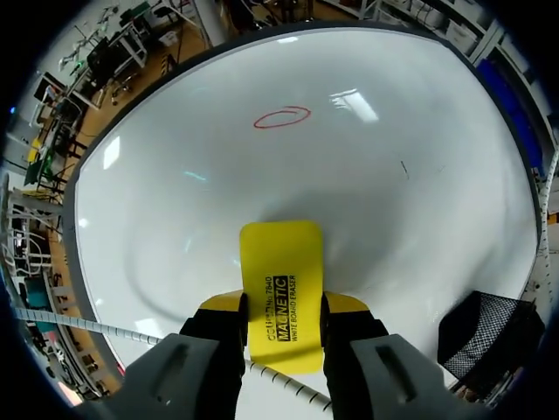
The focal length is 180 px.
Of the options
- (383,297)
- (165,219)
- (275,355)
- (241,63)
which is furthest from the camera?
(241,63)

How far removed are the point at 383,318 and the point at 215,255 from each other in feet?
0.480

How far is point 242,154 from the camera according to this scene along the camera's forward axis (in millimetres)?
144

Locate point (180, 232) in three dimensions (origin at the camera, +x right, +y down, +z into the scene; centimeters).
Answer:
(-8.9, 1.6, 13.9)

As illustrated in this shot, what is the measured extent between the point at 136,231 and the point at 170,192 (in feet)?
0.197

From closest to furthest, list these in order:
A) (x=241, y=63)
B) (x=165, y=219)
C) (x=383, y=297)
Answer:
(x=383, y=297)
(x=165, y=219)
(x=241, y=63)

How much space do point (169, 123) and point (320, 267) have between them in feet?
0.675

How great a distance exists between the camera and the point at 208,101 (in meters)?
0.157

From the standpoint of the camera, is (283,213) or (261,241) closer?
(261,241)

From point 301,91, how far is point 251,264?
15.9 cm

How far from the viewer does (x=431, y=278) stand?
11.7 cm

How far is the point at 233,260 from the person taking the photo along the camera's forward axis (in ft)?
0.437

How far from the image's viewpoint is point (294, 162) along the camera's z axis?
0.140 meters

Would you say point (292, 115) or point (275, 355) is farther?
point (292, 115)

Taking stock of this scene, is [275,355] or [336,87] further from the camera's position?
[336,87]

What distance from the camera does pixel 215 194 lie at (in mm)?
141

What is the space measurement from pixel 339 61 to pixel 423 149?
0.446 ft

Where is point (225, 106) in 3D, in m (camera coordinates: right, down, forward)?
(-0.057, -0.106, 0.153)

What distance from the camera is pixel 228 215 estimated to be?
0.138 m

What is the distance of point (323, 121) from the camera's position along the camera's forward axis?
143mm

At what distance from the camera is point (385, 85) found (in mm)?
145

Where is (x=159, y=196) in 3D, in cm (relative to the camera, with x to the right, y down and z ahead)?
(-11.8, -1.7, 14.6)

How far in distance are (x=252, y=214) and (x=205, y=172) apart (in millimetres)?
57
